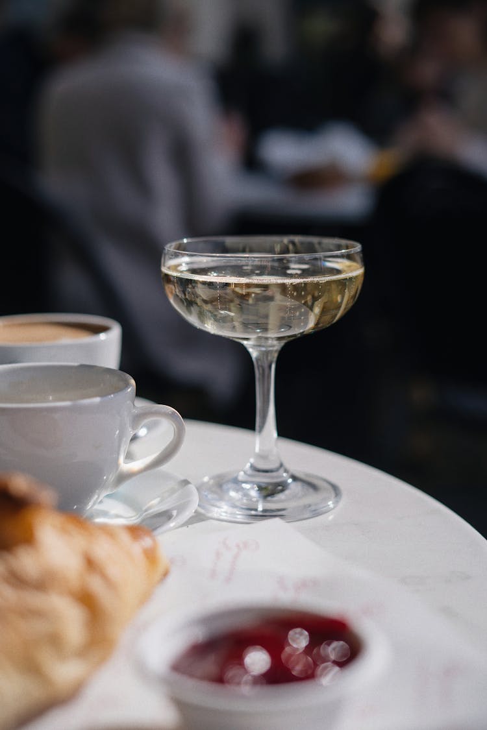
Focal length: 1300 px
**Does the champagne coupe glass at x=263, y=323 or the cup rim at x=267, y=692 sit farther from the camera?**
the champagne coupe glass

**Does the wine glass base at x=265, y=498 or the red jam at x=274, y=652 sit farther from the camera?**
the wine glass base

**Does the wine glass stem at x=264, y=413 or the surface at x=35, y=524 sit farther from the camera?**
the wine glass stem at x=264, y=413

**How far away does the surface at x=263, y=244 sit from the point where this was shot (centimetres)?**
around 65.7 centimetres

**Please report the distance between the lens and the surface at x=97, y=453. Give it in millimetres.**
around 547 millimetres

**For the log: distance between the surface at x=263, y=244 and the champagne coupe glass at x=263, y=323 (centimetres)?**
around 6.9 centimetres

